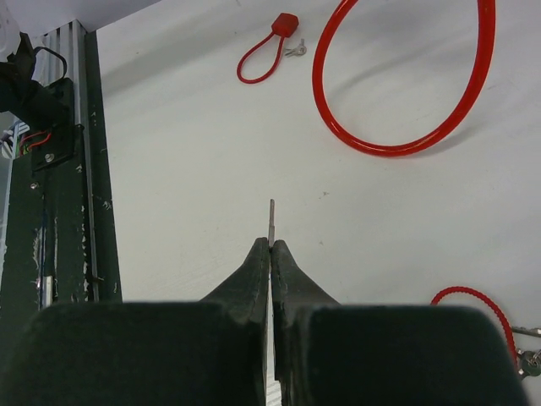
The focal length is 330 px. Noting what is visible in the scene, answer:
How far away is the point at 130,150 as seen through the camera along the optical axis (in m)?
0.488

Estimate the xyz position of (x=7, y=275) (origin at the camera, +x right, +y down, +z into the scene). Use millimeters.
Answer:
(-348, 89, 427)

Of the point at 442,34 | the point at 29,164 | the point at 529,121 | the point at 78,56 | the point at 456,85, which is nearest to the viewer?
the point at 529,121

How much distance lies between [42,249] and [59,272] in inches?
1.91

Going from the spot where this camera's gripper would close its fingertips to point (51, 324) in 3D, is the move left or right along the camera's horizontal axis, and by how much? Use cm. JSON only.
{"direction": "left", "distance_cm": 2.2}

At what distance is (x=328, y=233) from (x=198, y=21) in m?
0.483

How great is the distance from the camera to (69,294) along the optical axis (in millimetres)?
398

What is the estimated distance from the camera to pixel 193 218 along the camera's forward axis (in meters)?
0.409

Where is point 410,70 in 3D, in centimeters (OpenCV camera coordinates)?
(18.4, -18.3, 44.2)

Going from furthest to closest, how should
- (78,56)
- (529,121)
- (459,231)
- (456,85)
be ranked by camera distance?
(78,56) → (456,85) → (529,121) → (459,231)

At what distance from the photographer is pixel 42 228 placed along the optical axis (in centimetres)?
45.1

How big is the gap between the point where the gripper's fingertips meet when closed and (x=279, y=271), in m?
0.045

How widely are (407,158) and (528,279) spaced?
0.549 ft

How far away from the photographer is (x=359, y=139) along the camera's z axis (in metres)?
0.409

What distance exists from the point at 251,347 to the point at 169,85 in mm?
560

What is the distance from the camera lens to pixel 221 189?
0.420 m

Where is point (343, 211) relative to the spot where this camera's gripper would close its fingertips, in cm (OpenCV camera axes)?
(7.9, -1.4, 22.1)

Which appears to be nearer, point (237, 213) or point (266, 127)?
point (237, 213)

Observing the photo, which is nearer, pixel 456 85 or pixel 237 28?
pixel 456 85

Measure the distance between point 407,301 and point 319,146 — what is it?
207mm

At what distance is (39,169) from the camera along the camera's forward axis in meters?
0.503

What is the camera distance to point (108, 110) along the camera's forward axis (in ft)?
1.786

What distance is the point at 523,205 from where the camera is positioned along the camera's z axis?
33.0 cm

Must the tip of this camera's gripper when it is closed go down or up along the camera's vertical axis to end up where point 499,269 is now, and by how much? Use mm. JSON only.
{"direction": "down", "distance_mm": 40}

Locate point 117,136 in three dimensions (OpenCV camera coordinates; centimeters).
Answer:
(-24.1, -10.9, 50.9)

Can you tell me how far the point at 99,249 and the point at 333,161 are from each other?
31.9cm

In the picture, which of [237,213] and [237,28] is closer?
[237,213]
